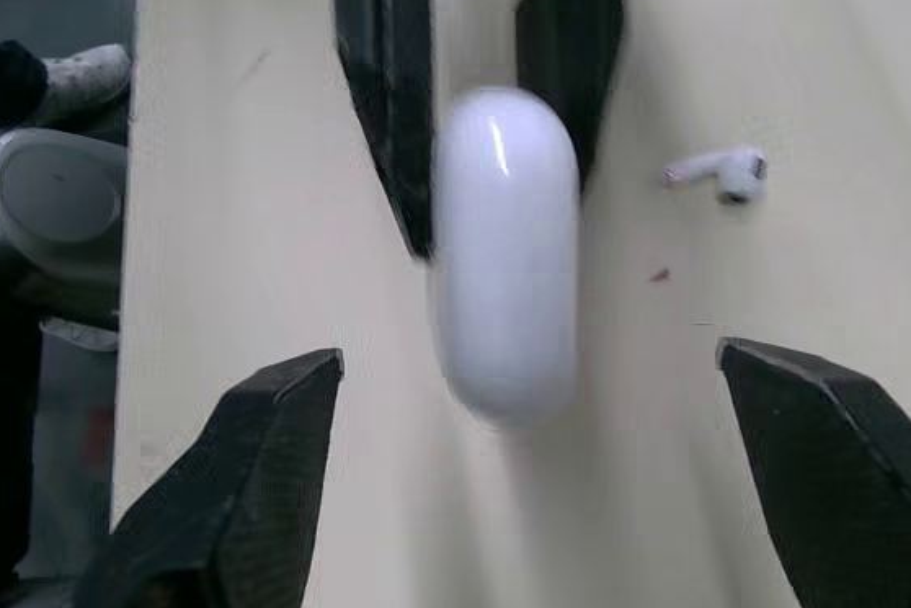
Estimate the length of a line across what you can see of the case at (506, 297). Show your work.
Physical size ≈ 5.0 cm
Opposite edges: (506, 89), (506, 420)
Size in pixels = 420 − 89 = 331 px
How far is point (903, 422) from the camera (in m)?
0.070
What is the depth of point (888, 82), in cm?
21.3
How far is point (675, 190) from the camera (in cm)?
20.2
